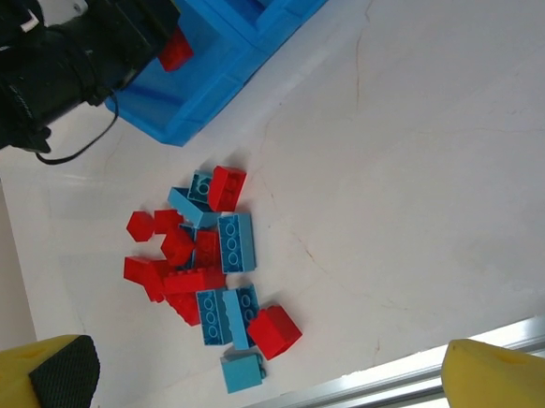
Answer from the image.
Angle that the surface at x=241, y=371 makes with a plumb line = 42°
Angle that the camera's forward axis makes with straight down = 35°
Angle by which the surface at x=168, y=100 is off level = 87°
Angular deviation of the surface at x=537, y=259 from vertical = 90°
